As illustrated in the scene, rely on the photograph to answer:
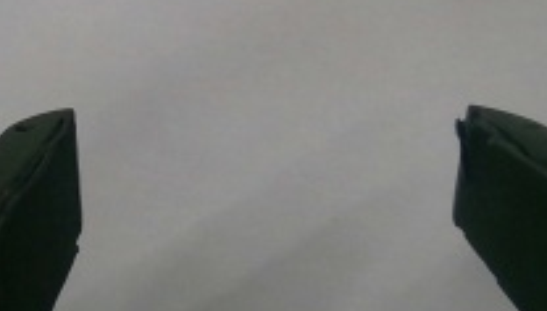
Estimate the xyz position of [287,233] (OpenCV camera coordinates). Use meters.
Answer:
(0.003, 0.018, 0.136)

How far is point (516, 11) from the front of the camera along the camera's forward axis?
0.588 feet

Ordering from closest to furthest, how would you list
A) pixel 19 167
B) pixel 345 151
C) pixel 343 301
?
pixel 19 167
pixel 343 301
pixel 345 151

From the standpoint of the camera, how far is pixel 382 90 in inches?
6.31

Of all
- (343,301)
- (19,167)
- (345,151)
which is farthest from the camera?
(345,151)

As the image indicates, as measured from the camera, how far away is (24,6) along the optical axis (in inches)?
6.71

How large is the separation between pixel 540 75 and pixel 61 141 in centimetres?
13.6

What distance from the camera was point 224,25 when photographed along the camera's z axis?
0.560 feet

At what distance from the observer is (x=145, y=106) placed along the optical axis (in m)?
0.153

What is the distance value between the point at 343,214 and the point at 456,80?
0.055 metres

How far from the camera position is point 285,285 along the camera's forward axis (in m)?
0.130

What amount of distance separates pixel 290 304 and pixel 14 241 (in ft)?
0.237

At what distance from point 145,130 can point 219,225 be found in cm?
3.4

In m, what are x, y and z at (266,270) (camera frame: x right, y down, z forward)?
(-0.002, 0.026, 0.132)

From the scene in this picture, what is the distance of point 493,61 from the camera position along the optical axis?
16.8cm

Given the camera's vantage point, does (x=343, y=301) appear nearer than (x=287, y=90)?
Yes

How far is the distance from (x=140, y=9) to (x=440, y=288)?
4.52 inches

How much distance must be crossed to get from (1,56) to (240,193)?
84 millimetres

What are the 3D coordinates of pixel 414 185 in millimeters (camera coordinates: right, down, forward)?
(34, 7, 145)

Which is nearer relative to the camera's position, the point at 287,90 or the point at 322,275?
the point at 322,275

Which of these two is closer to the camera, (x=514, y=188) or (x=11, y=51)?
(x=514, y=188)

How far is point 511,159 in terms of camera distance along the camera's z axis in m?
0.085

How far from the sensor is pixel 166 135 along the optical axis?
149 millimetres
